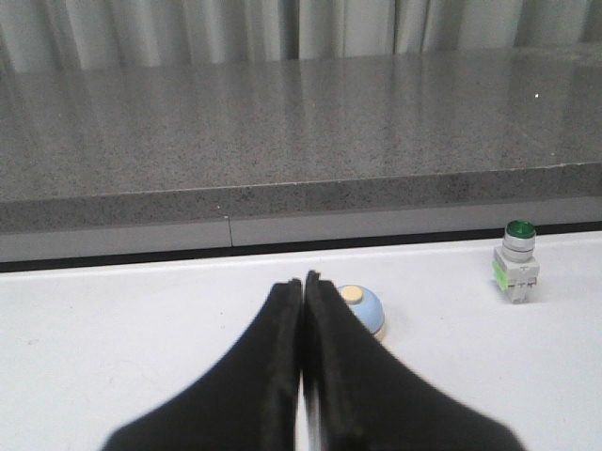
sensor-to-point column 245, row 260 distance:
0.546 m
farthest of point column 154, row 164 and point column 263, row 23:
Point column 263, row 23
point column 268, row 165 range from camera:
0.546 m
point column 3, row 230 distance from lens:
0.518 m
point column 382, row 428 depth:
0.060 m
point column 225, row 130 range from camera:
0.660 m
